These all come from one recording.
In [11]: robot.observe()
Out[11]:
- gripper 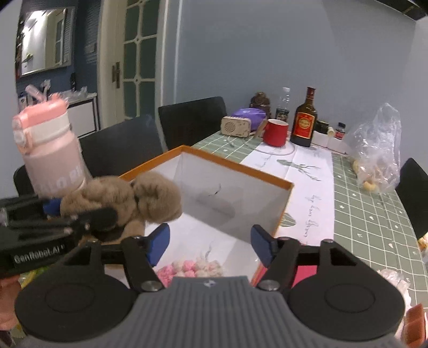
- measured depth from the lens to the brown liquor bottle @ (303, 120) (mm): 718
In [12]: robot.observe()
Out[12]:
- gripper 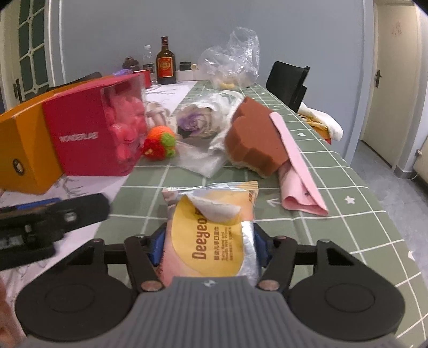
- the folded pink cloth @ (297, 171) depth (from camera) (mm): 203
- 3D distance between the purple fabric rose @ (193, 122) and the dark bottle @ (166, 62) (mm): 731
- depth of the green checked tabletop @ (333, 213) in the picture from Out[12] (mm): 176
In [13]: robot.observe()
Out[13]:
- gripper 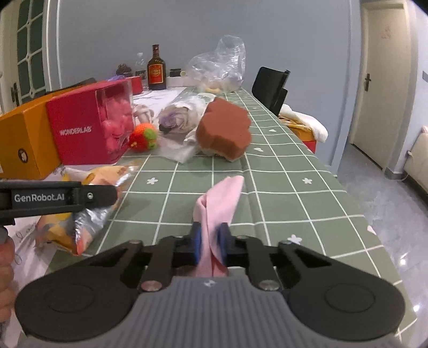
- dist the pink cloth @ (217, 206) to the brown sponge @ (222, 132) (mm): 123
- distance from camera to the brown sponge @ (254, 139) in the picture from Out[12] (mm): 208
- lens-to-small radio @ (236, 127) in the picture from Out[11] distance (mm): 750
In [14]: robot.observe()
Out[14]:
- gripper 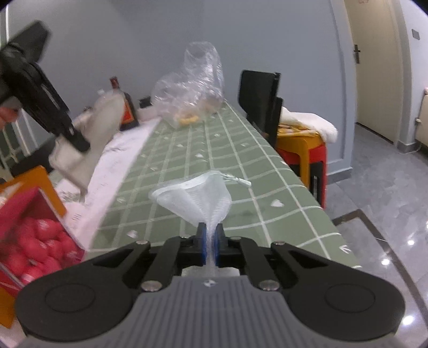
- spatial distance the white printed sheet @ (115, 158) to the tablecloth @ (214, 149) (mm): 305
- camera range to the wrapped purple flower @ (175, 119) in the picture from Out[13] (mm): 325
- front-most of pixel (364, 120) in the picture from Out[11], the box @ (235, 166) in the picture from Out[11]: box @ (235, 166) in the picture from Out[11]
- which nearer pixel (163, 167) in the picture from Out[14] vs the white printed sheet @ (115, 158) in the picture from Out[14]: pixel (163, 167) in the picture from Out[14]
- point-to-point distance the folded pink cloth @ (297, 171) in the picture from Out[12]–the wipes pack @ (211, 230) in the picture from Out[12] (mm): 134
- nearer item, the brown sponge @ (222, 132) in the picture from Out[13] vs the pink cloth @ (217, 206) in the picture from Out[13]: pink cloth
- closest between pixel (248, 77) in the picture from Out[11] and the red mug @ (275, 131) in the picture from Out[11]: red mug @ (275, 131) in the picture from Out[11]
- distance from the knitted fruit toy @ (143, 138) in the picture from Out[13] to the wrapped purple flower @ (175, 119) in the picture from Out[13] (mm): 68
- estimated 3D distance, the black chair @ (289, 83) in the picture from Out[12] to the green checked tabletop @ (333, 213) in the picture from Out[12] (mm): 601
